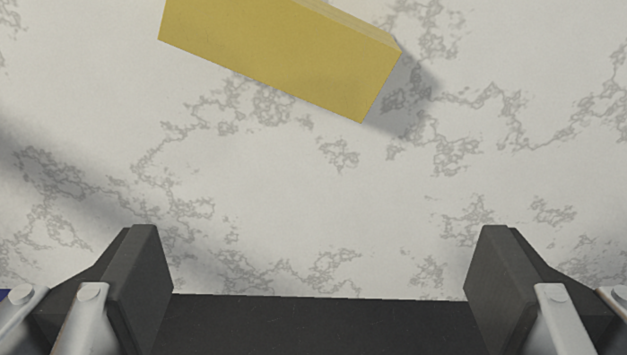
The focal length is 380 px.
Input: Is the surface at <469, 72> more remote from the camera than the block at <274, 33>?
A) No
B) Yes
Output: B) Yes
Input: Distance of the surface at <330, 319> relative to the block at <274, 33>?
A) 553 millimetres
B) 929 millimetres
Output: A) 553 millimetres
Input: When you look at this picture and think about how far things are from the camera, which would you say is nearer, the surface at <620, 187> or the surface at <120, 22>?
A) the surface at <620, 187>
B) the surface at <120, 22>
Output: B) the surface at <120, 22>
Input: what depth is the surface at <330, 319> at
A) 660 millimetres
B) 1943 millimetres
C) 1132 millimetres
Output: A) 660 millimetres
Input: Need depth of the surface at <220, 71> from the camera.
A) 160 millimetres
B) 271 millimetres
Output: B) 271 millimetres
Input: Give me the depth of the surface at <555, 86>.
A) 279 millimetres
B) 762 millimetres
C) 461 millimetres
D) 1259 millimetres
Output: A) 279 millimetres
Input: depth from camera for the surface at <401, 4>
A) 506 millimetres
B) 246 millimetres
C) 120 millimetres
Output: B) 246 millimetres
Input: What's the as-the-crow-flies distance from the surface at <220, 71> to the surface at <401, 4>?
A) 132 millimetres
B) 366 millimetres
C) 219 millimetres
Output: A) 132 millimetres
